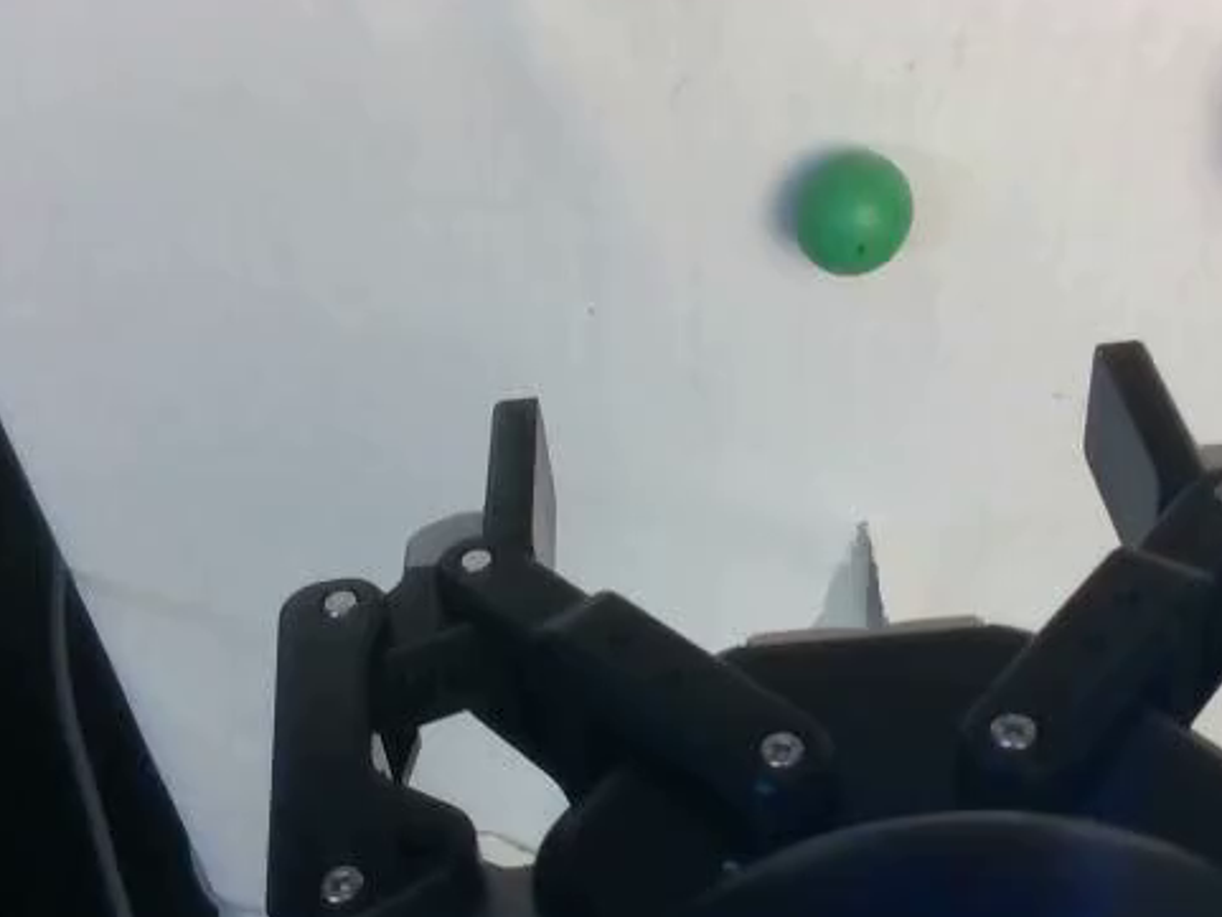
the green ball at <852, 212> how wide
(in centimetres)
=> Around 4.2 centimetres
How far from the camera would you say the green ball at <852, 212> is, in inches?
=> Around 21.7 inches
